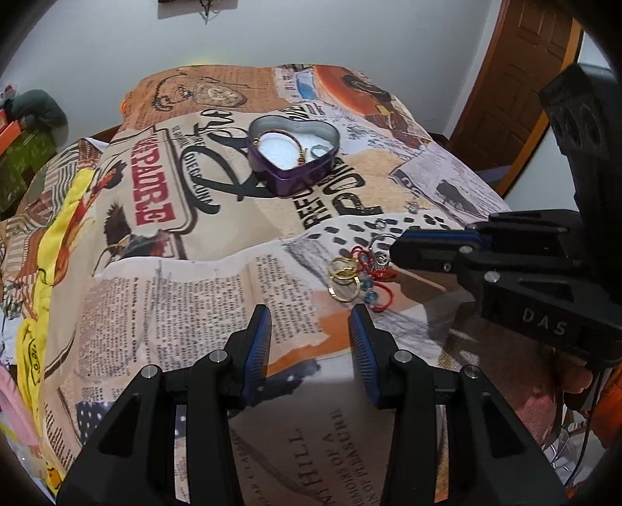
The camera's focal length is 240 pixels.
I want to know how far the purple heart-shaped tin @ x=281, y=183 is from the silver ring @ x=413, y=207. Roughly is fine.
12cm.
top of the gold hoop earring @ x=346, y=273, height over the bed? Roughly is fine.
2cm.
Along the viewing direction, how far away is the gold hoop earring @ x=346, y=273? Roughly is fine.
15cm.
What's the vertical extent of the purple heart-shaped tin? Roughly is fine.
4cm.
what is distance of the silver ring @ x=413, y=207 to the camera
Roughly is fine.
20cm.
